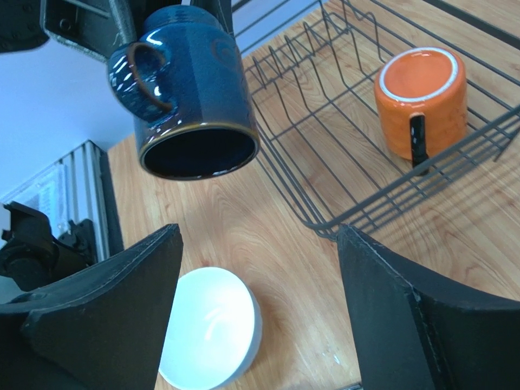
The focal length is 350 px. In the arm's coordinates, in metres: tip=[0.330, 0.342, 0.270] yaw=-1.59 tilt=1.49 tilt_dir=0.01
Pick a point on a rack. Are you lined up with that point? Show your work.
Rack: at (344, 183)
Going straight down, the gripper lands at: (353, 346)
Offset right in the picture ≈ 0.018 m, after correcting for the viewing angle (in raw pixels, the point is left of the landing spot)
Offset up in the picture ≈ 0.187 m
Picture right, in the arm's axes = (cos(yaw), sin(yaw)) = (cos(-1.59), sin(-1.59)) = (-0.019, -1.000)
Picture up, in the arm's axes = (-sin(yaw), cos(yaw)) = (1.000, -0.019)
Move = offset right × picture right + offset up × picture up = 0.018 × (-0.019, -1.000) + 0.187 × (1.000, -0.019) = (0.187, -0.022) m
Target = tip + move = (0.330, 0.342) + (0.187, -0.022) = (0.517, 0.320) m
Distance to move = √(0.187² + (-0.022)²) = 0.188 m
Lined up (within 0.02 m)? 0.188 ≥ 0.02, so no
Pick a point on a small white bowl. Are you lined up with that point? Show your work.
Small white bowl: at (214, 323)
Going straight down, the gripper lands at: (353, 346)
Offset right in the picture ≈ -0.153 m
Offset up in the picture ≈ 0.034 m
Picture right, in the arm's axes = (cos(yaw), sin(yaw)) = (cos(-1.59), sin(-1.59)) = (-0.019, -1.000)
Picture up, in the arm's axes = (-sin(yaw), cos(yaw)) = (1.000, -0.019)
Move = offset right × picture right + offset up × picture up = -0.153 × (-0.019, -1.000) + 0.034 × (1.000, -0.019) = (0.037, 0.152) m
Target = tip + move = (0.330, 0.342) + (0.037, 0.152) = (0.367, 0.494) m
Distance to move = √(0.037² + 0.152²) = 0.156 m
Lined up (within 0.02 m)? 0.156 ≥ 0.02, so no
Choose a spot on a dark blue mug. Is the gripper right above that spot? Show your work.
Dark blue mug: at (176, 75)
Going straight down, the gripper lands at: (353, 346)
Offset right in the picture ≈ -0.025 m
Offset up in the picture ≈ 0.069 m
Picture right, in the arm's axes = (cos(yaw), sin(yaw)) = (cos(-1.59), sin(-1.59)) = (-0.019, -1.000)
Picture up, in the arm's axes = (-sin(yaw), cos(yaw)) = (1.000, -0.019)
Move = offset right × picture right + offset up × picture up = -0.025 × (-0.019, -1.000) + 0.069 × (1.000, -0.019) = (0.069, 0.024) m
Target = tip + move = (0.330, 0.342) + (0.069, 0.024) = (0.399, 0.366) m
Distance to move = √(0.069² + 0.024²) = 0.073 m
Lined up (within 0.02 m)? 0.073 ≥ 0.02, so no
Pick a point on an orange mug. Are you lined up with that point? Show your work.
Orange mug: at (422, 77)
Going straight down, the gripper lands at: (353, 346)
Offset right in the picture ≈ 0.116 m
Offset up in the picture ≈ 0.211 m
Picture right, in the arm's axes = (cos(yaw), sin(yaw)) = (cos(-1.59), sin(-1.59)) = (-0.019, -1.000)
Picture up, in the arm's axes = (-sin(yaw), cos(yaw)) = (1.000, -0.019)
Move = offset right × picture right + offset up × picture up = 0.116 × (-0.019, -1.000) + 0.211 × (1.000, -0.019) = (0.209, -0.120) m
Target = tip + move = (0.330, 0.342) + (0.209, -0.120) = (0.539, 0.222) m
Distance to move = √(0.209² + (-0.120)²) = 0.241 m
Lined up (within 0.02 m)? 0.241 ≥ 0.02, so no
